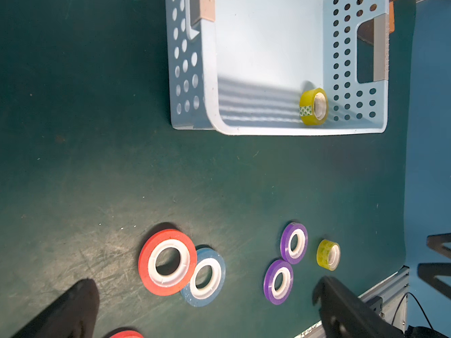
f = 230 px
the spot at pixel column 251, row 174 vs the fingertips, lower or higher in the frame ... higher
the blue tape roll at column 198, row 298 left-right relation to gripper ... left
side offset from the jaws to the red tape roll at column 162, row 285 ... left: 4.3 centimetres
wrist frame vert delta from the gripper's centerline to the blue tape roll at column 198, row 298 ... down: 14.6 centimetres
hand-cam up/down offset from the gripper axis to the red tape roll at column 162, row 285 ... down: 11.0 centimetres
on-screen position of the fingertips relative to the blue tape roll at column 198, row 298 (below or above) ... above
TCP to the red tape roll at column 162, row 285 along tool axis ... 6.8 centimetres
